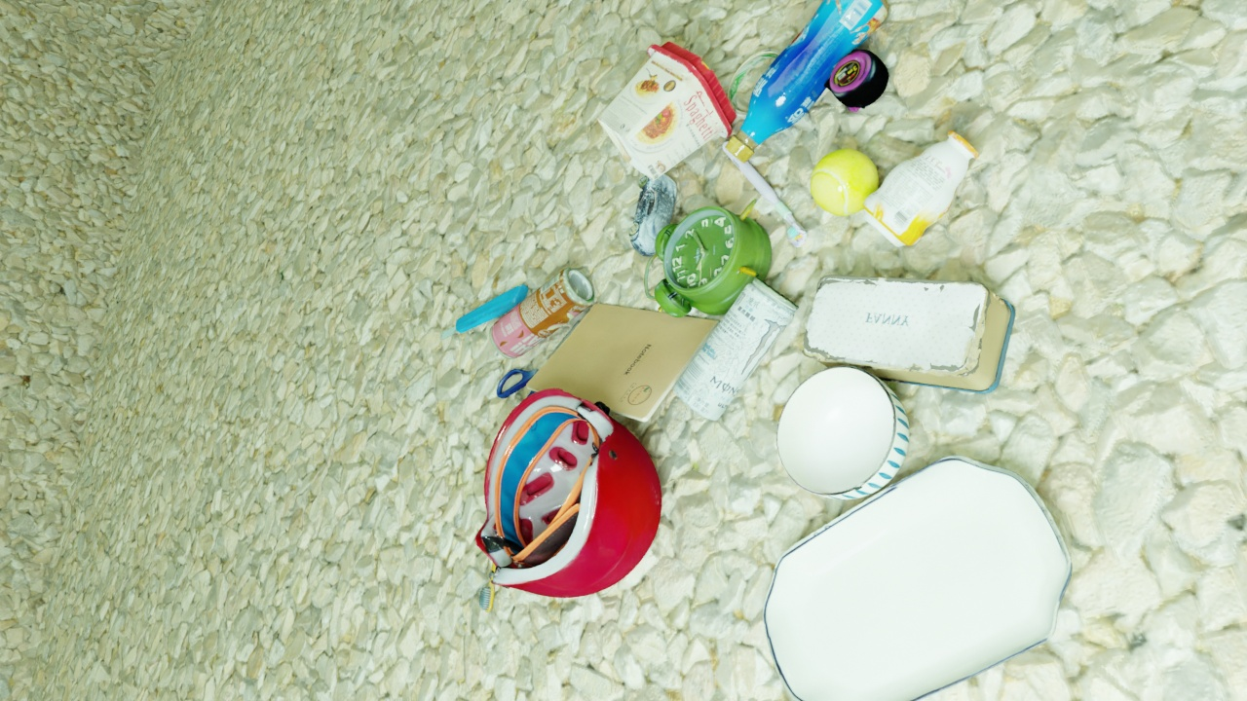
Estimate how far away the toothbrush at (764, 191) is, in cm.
98.9
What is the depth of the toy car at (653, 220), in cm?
107.1
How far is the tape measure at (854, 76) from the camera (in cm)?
92.7
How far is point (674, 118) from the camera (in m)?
0.989
